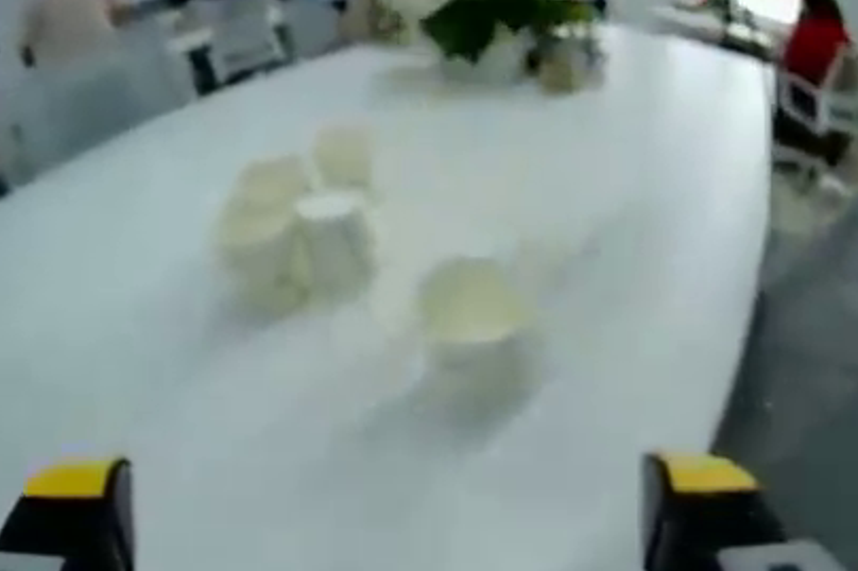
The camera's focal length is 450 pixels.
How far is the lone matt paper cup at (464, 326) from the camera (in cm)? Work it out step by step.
Real span ≈ 5.8 cm
Endpoints: (421, 326), (529, 326)
Apparent span = 529 - 421 = 108 px
Depth = focal length · real span / apparent span = 450 · 5.8 / 108 = 24.2 cm
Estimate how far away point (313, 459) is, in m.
0.269
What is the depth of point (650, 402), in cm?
26.3
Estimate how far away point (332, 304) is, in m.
0.383
